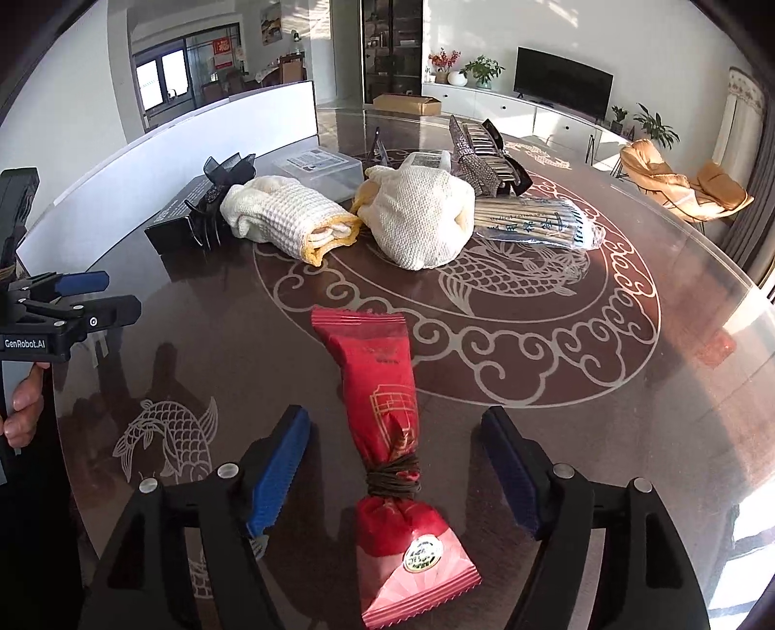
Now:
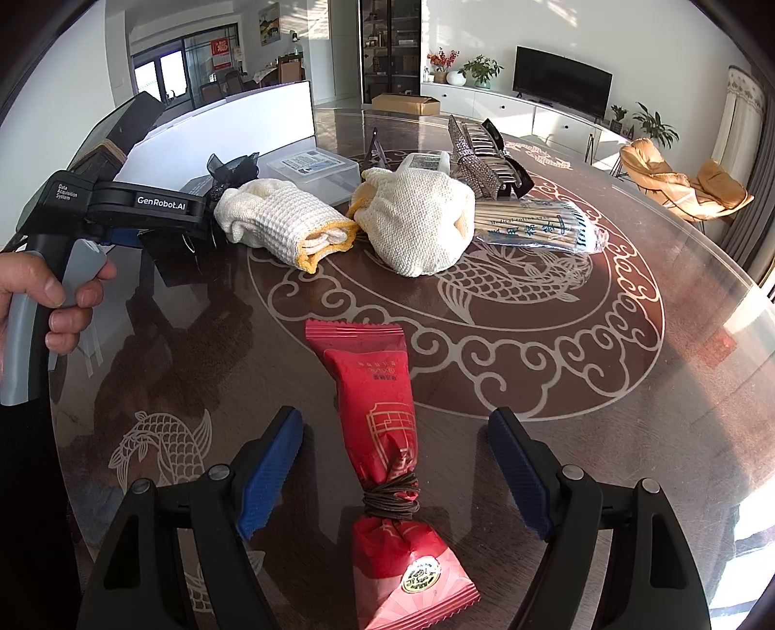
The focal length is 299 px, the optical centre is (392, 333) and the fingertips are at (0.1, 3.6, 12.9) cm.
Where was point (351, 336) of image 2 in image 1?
[355, 323]
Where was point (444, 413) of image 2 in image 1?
[444, 399]
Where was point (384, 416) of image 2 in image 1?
[387, 397]
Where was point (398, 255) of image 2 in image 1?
[401, 249]
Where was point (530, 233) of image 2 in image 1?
[528, 230]
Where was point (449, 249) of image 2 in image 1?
[450, 244]
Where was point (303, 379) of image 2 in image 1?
[308, 367]
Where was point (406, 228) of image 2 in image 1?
[408, 223]
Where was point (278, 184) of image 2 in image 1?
[283, 181]
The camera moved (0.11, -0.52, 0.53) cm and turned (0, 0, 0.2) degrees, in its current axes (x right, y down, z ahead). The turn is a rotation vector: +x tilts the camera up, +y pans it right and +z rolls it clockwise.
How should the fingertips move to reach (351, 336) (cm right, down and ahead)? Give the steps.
In image 1: (355, 323)
Lens distortion: small
With the camera's turn undone = (355, 323) rotated by (0, 0, -0.2) degrees = (355, 323)
Parallax in y = 323 - 336 = -13 px
Pixels from centre = 323 - 333 = -10 px
Depth = (focal length · move down - pixels from centre · move ahead) / parallax = (299 · (-0.52) - (-10) · 0.53) / (-13) = (-155.48 - (-5.3)) / (-13) = -150.18 / (-13) = 11.6 cm
Right of the camera = (x - centre x) · depth / focal length = (351 - 392) · 11.6 / 299 = -1.6 cm
Down from the camera = (y - centre y) · depth / focal length = (336 - 333) · 11.6 / 299 = 0.1 cm
From the fingertips = (right, down, depth) - fingertips = (-1.6, 0.1, 11.6) - (0.1, 3.6, 12.9) = (-1.7, -3.5, -1.3) cm
Between the fingers? no
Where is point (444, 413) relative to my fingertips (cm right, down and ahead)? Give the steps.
In image 1: (444, 399)
Lens distortion: too large to triangulate
Depth by eye ≈ 12.5 cm
Right of the camera = (x - centre x) · depth / focal length = (444 - 392) · 12.5 / 299 = 2.2 cm
Down from the camera = (y - centre y) · depth / focal length = (413 - 333) · 12.5 / 299 = 3.3 cm
From the fingertips = (right, down, depth) - fingertips = (2.2, 3.3, 12.5) - (0.1, 3.6, 12.9) = (2.1, -0.3, -0.4) cm
Between the fingers? maybe
